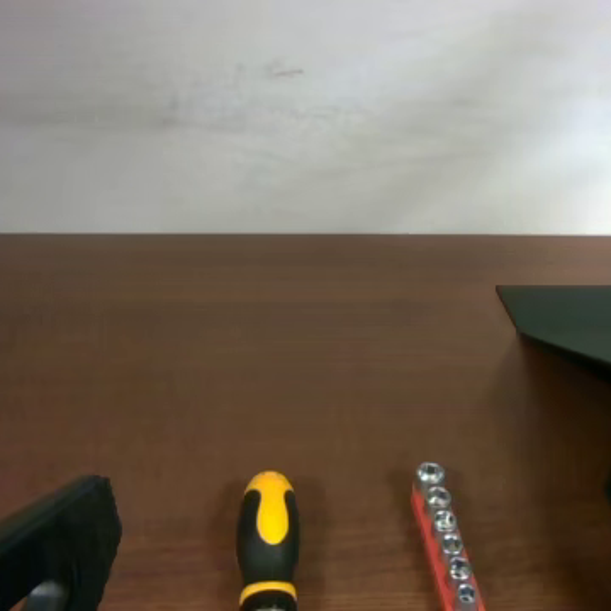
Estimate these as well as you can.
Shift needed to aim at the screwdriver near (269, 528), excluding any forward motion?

left by 5.1 cm / down by 12.9 cm

